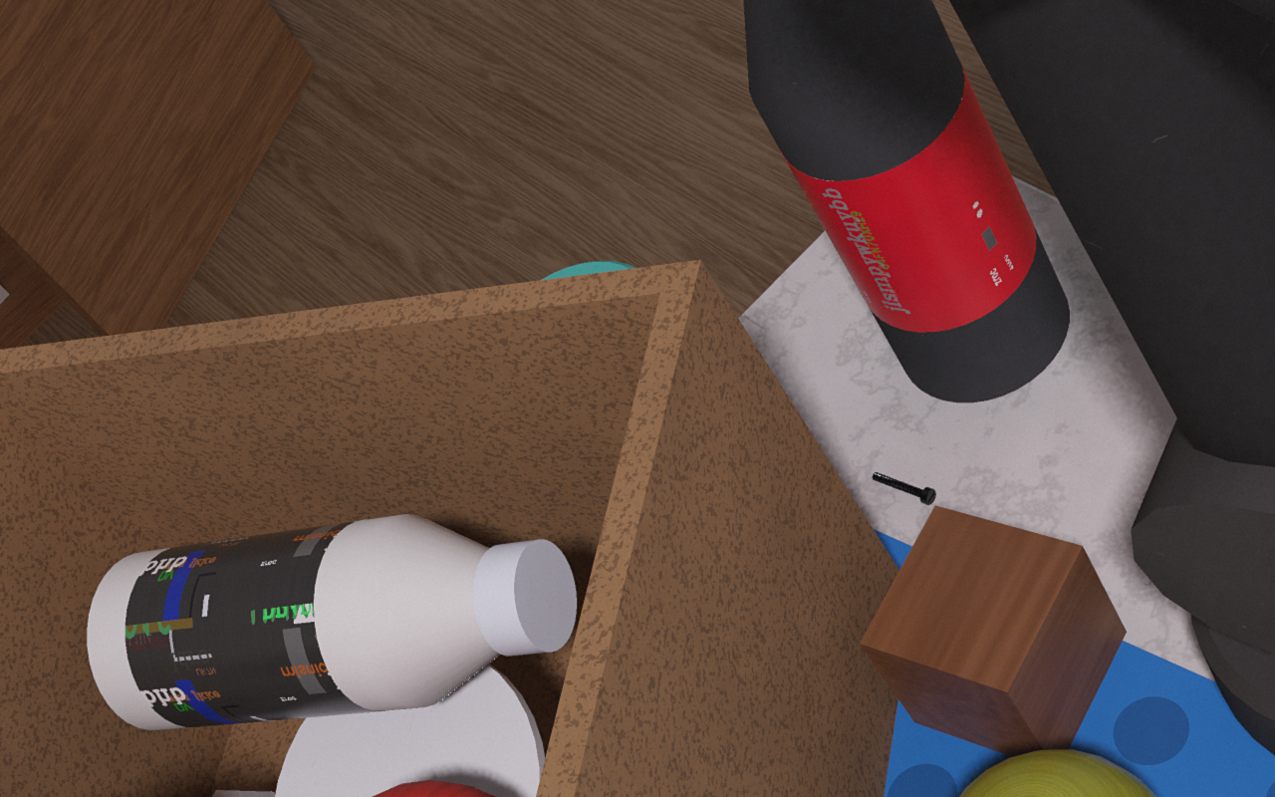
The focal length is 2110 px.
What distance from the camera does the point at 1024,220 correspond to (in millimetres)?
671

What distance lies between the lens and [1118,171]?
420 millimetres

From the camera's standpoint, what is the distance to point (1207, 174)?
0.419 meters

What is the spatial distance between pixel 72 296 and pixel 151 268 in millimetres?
106

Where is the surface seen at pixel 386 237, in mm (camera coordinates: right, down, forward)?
(-247, -159, 2083)

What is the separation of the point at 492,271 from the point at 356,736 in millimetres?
1391

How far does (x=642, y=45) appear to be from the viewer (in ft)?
6.853

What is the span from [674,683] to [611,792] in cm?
4.2

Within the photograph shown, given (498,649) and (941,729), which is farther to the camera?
(941,729)

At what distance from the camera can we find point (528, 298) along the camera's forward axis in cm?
56.6

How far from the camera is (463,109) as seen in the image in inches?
84.75

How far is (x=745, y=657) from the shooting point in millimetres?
550

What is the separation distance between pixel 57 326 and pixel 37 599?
1.622 m

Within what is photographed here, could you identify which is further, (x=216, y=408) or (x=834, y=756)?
(x=216, y=408)

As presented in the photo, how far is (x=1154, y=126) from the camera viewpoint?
0.409 metres

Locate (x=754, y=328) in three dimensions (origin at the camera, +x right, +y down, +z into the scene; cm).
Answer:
(4.3, -2.6, 76.8)

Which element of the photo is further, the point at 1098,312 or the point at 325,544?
the point at 1098,312
